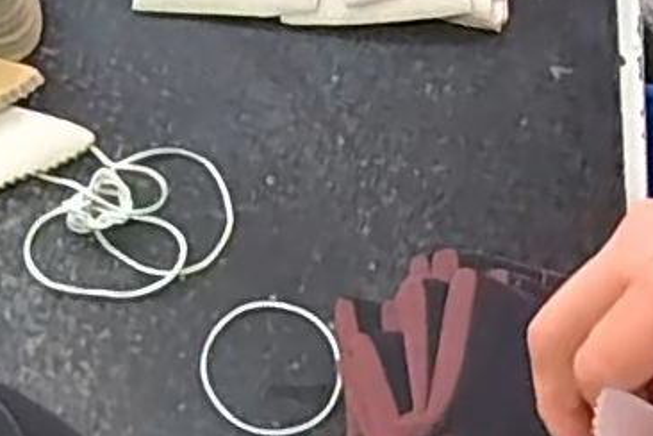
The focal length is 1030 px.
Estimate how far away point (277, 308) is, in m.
0.388
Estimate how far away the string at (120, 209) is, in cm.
41.6
